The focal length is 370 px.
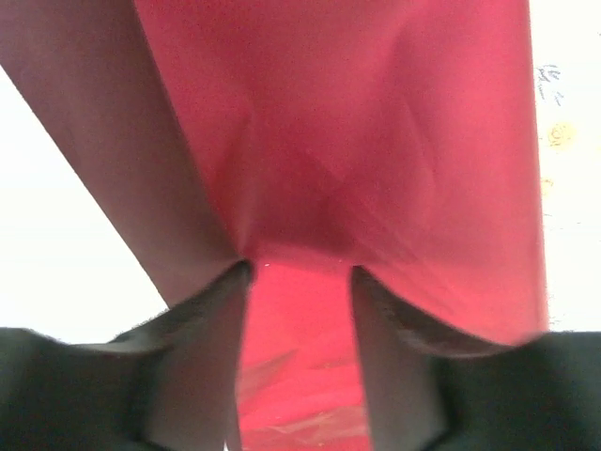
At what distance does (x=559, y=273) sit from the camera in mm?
284

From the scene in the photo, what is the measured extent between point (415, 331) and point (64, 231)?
266mm

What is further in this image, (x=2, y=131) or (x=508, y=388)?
(x=2, y=131)

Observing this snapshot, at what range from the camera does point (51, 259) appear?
267mm

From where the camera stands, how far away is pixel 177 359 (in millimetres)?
67

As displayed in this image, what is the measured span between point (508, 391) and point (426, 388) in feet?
0.06

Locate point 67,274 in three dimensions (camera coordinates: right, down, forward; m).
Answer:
(-0.174, 0.038, 0.271)

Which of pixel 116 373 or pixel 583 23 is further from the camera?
pixel 583 23

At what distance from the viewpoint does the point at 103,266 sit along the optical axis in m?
0.27

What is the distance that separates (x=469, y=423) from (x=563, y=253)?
29.0 centimetres

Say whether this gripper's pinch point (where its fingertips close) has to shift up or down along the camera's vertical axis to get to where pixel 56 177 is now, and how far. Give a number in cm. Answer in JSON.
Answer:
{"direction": "up", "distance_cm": 5.1}

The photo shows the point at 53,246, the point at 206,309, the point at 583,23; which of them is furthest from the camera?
the point at 53,246

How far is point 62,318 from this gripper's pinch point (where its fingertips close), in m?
0.23

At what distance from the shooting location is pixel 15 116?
0.24 metres

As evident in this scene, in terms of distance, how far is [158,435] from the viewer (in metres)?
0.07

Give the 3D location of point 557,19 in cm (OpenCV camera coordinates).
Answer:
(16.0, -12.9, 23.0)

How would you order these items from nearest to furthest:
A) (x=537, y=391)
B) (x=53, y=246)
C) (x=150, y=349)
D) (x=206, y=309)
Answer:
(x=537, y=391)
(x=150, y=349)
(x=206, y=309)
(x=53, y=246)

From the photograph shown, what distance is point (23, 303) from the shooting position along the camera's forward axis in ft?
0.91

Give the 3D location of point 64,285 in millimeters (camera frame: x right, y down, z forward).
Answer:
(-178, 46, 273)

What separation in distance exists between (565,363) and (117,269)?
0.29 meters

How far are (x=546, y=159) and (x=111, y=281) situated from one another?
0.33m

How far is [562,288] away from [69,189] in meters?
0.38

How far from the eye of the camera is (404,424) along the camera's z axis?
0.226 ft

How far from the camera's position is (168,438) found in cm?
6.9

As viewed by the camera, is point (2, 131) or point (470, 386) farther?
point (2, 131)

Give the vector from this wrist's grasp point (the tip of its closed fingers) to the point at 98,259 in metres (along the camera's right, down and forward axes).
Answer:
(-0.148, 0.007, 0.119)

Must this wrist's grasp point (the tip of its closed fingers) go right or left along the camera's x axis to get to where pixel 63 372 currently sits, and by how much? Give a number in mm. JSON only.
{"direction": "left", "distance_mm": 24}
